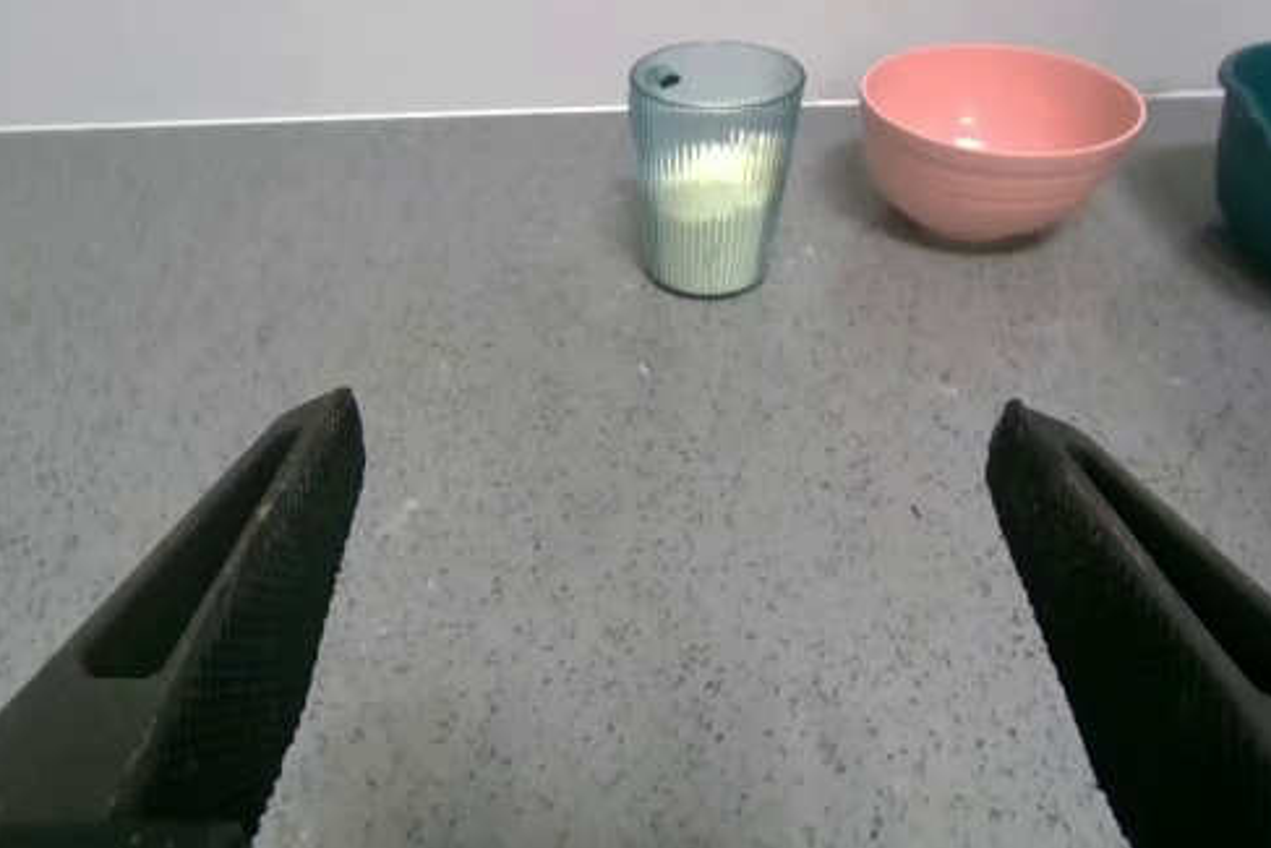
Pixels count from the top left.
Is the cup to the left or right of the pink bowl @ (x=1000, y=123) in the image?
Left

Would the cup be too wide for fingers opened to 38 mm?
Yes

